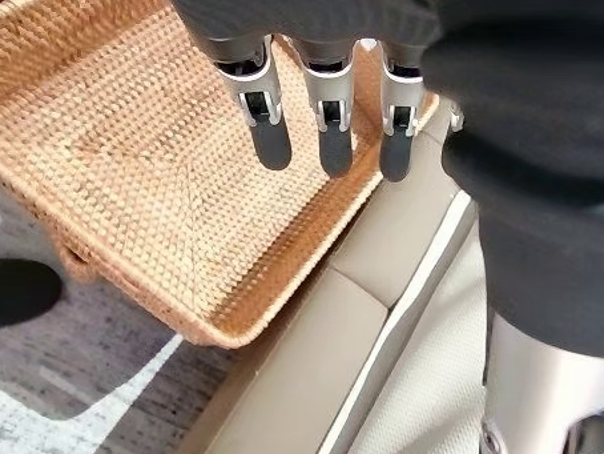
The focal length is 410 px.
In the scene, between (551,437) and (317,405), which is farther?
(317,405)

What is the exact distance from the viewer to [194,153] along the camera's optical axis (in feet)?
1.539

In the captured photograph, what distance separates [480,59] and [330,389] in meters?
0.342

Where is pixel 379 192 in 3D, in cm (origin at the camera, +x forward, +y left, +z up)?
(45.8, -8.7, 3.8)

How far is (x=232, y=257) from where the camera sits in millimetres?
454

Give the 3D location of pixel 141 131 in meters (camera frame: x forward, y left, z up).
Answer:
(0.452, 0.157, 0.094)

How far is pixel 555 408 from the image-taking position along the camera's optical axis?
0.186ft

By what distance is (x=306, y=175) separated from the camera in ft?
1.687

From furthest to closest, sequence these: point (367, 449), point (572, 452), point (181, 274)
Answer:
point (181, 274), point (367, 449), point (572, 452)

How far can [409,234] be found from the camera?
430mm

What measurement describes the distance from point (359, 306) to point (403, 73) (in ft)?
0.927

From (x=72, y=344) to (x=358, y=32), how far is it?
1.709 feet

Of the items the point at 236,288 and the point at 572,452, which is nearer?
the point at 572,452

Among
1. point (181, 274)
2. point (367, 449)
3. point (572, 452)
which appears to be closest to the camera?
point (572, 452)

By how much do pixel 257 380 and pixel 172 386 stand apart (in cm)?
20.8

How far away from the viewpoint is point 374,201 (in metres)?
0.452

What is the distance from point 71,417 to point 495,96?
55.4 cm

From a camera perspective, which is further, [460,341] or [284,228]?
[284,228]

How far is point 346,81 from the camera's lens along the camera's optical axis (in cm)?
14.9

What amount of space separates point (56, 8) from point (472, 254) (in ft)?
1.309

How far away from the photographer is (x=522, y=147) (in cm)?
4.8

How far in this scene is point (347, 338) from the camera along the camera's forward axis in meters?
0.372

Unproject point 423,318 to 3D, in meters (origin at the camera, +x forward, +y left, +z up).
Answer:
(0.371, -0.113, -0.086)
